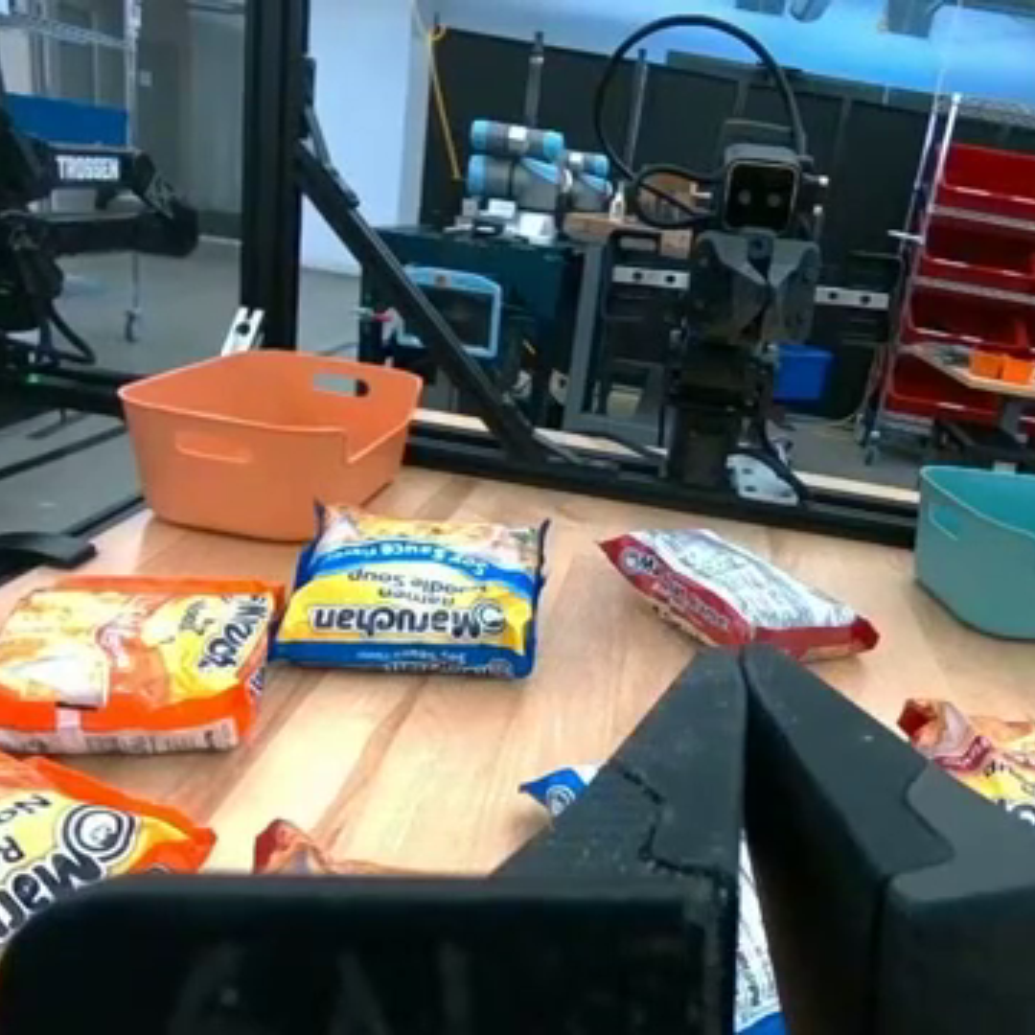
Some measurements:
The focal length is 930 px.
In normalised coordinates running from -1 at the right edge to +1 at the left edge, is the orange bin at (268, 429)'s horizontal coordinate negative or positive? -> Positive.
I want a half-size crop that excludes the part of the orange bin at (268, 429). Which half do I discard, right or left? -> Left.
